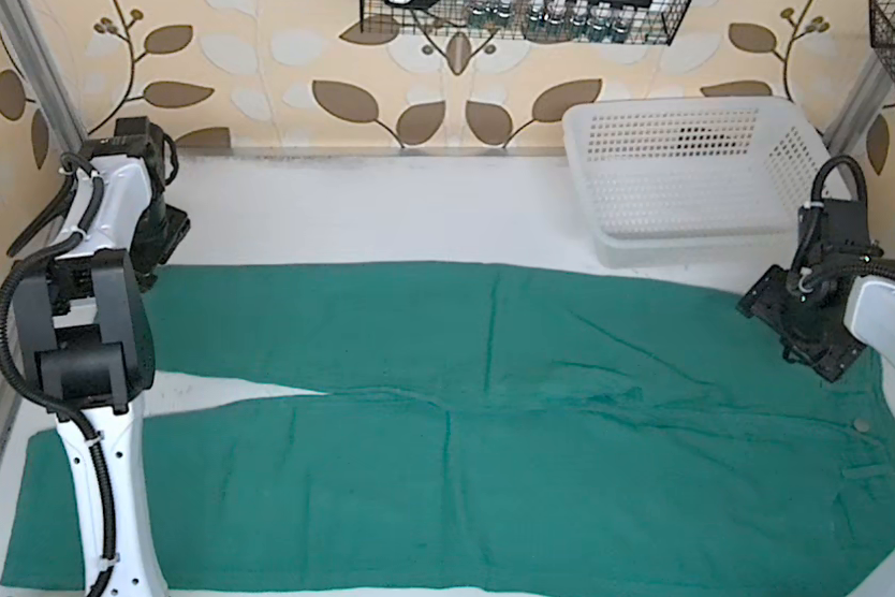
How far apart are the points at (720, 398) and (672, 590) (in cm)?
23.6
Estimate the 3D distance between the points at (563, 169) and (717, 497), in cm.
45.4
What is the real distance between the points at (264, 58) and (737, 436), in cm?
79.2
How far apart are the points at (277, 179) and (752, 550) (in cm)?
80.7
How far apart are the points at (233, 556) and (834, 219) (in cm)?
70.7
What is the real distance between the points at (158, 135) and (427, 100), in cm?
41.8
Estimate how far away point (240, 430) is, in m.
0.94
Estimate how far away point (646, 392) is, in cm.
93.3
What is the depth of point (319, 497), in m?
0.89
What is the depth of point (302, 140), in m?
1.25
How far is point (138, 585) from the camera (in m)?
0.66
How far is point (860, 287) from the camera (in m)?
0.66
